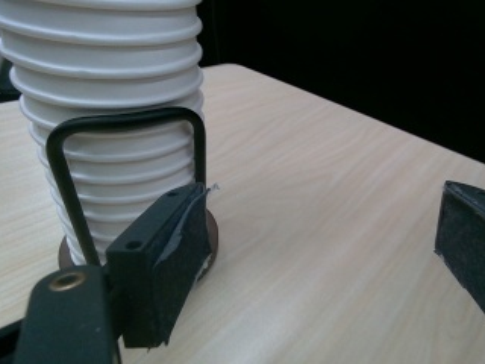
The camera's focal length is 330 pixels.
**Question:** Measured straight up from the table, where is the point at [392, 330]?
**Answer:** Approximately 0.0 centimetres

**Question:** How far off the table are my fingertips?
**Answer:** Approximately 12.9 centimetres

